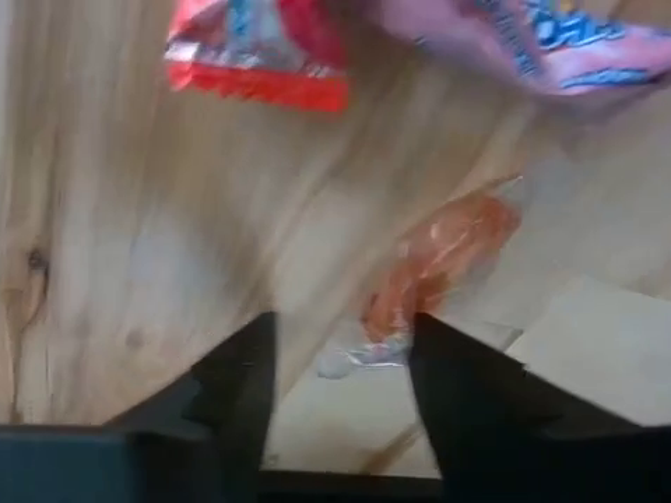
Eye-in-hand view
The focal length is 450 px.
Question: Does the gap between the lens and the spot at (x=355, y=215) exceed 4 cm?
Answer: Yes.

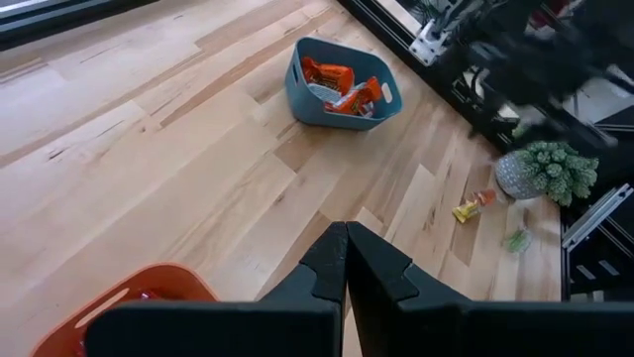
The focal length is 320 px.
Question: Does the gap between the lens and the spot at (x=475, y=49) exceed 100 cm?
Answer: No.

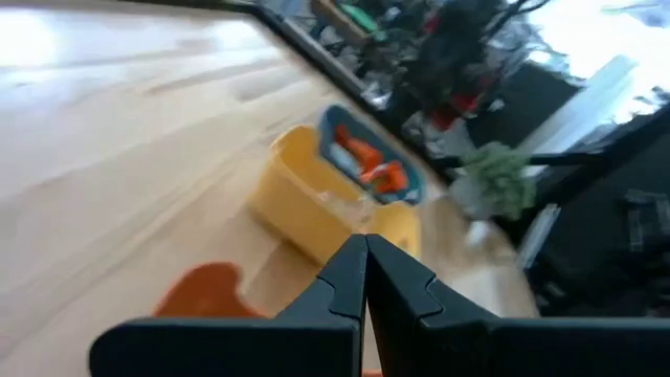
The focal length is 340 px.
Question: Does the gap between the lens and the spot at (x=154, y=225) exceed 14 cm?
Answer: Yes.

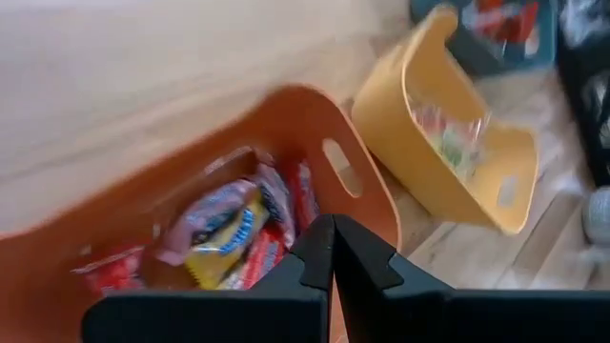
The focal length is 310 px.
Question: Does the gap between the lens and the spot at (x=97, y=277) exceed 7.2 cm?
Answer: Yes.

